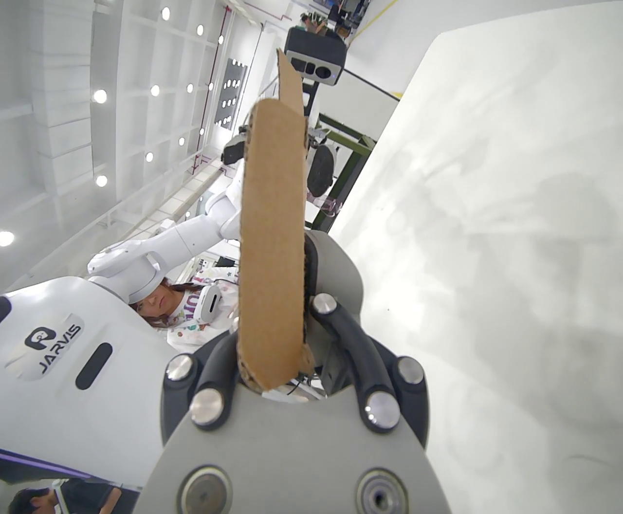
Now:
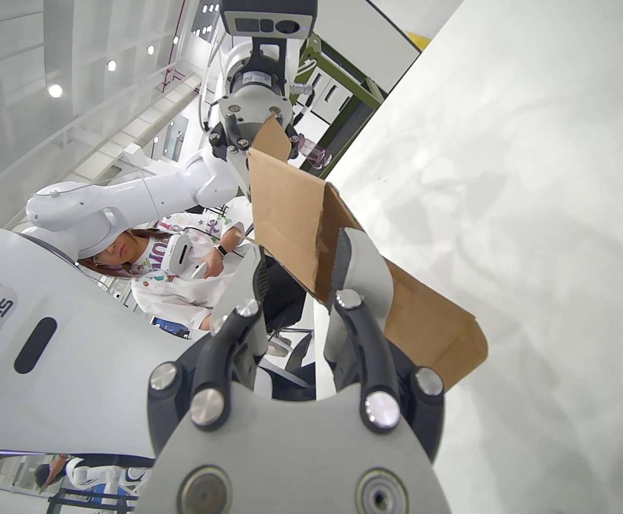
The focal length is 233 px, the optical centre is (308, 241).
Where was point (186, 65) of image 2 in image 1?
[211, 150]
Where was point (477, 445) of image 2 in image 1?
[489, 411]
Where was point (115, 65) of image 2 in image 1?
[152, 156]
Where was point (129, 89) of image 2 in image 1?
[164, 175]
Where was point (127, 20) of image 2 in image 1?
[161, 119]
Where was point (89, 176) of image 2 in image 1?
hidden
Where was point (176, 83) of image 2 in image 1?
[204, 166]
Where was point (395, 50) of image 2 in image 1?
[381, 108]
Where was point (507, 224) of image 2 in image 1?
[475, 214]
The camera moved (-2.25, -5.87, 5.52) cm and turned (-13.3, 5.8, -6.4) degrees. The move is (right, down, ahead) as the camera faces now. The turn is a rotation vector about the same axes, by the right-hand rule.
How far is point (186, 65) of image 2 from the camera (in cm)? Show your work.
Match in image 1: (211, 150)
Lens distortion: too large to triangulate
Depth ≈ 545.1 cm
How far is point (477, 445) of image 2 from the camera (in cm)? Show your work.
Match in image 1: (489, 411)
Lens distortion: too large to triangulate
Depth ≈ 18.1 cm
